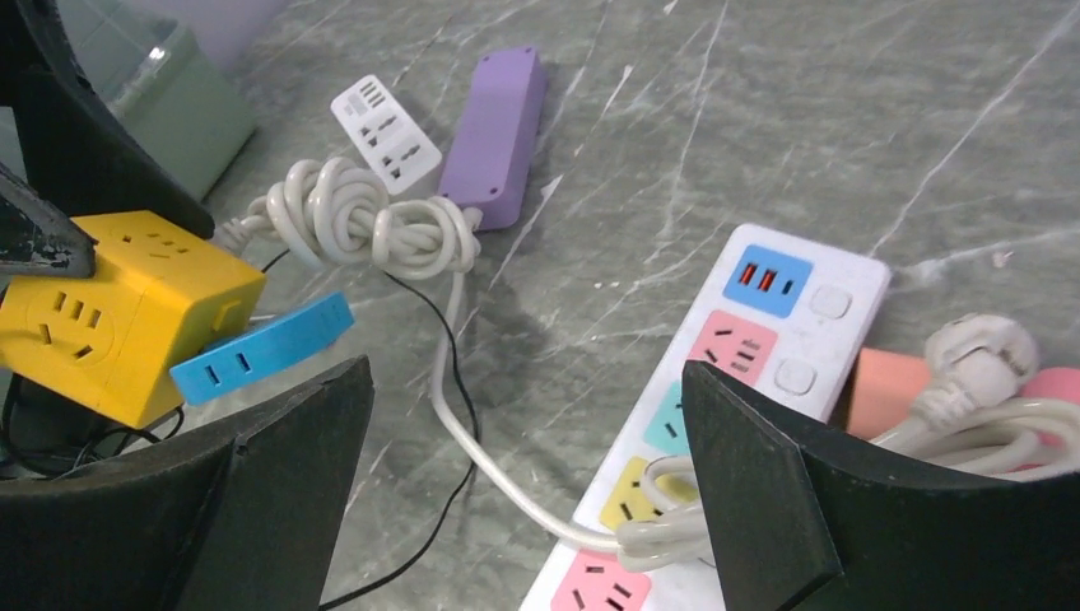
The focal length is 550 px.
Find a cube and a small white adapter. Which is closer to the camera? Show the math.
Cube: at (129, 320), depth ≈ 19.5 cm
Small white adapter: at (383, 115), depth ≈ 46.9 cm
Compare the depths: 19.5 < 46.9
Closer: cube
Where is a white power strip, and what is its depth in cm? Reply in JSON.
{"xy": [778, 320], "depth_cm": 26.6}
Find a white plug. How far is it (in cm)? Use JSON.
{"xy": [978, 355], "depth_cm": 19.4}
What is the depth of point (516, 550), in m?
0.283
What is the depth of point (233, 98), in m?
0.532
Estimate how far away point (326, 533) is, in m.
0.119
